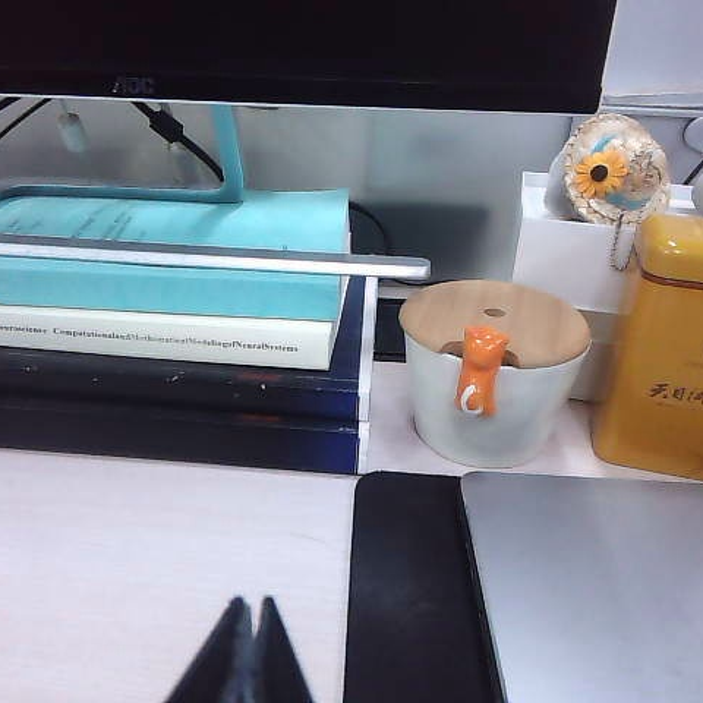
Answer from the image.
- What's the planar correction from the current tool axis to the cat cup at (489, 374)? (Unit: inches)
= 3.4 to the right; 3.8 down
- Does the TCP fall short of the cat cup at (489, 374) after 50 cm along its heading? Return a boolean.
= false
